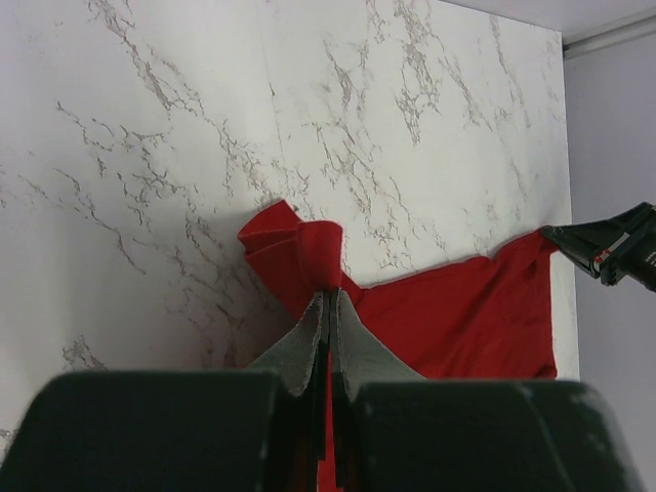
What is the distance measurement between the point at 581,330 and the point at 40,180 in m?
0.798

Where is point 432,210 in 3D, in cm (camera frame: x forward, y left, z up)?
(40.0, -9.8, 3.7)

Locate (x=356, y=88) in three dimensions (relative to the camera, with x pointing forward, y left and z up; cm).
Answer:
(33.1, -1.9, 13.2)

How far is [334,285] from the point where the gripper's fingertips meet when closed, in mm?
8

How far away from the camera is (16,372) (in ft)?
0.641

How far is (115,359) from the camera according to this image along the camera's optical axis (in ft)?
0.731

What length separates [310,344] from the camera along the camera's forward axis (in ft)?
0.302

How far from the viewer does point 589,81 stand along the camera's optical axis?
627 millimetres

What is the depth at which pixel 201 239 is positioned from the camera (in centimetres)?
25.2

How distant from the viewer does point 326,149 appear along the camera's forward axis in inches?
12.33

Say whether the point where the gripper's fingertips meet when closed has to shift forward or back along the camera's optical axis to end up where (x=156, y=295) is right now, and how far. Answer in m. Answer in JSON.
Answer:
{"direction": "forward", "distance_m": 0.087}

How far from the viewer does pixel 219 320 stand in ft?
0.860

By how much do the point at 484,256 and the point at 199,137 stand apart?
0.335 m

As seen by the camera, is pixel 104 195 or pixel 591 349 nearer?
pixel 104 195

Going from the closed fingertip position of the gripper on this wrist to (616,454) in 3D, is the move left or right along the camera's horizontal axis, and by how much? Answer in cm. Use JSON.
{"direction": "right", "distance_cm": 2.4}

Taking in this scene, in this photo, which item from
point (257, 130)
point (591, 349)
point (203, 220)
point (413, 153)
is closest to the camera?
point (203, 220)

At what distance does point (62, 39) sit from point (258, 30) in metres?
0.120

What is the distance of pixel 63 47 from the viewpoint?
0.666ft

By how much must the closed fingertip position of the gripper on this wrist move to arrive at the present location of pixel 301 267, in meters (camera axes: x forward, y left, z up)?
(0.007, 0.011, 0.011)

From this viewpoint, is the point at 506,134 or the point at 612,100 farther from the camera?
the point at 612,100

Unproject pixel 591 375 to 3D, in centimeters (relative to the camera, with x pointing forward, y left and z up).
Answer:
(71.8, -46.7, -23.1)

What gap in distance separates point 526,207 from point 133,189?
47.6 cm

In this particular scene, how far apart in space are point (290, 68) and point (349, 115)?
62 millimetres

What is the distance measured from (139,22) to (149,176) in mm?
87

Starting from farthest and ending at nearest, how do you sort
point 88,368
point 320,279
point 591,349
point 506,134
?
point 591,349 > point 506,134 > point 88,368 > point 320,279

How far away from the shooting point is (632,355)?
663mm

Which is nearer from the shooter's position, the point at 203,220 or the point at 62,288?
the point at 62,288
